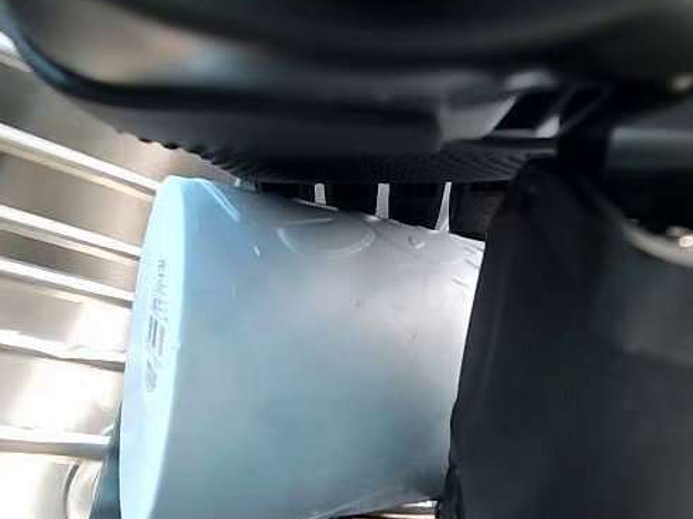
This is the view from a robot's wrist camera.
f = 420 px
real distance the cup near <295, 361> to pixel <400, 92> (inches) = 1.8
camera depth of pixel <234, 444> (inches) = 2.7
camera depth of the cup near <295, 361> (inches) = 2.9
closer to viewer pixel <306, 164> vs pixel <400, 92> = pixel <400, 92>
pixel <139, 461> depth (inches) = 3.0
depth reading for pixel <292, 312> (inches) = 2.9
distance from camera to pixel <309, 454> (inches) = 2.9
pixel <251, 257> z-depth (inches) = 3.0
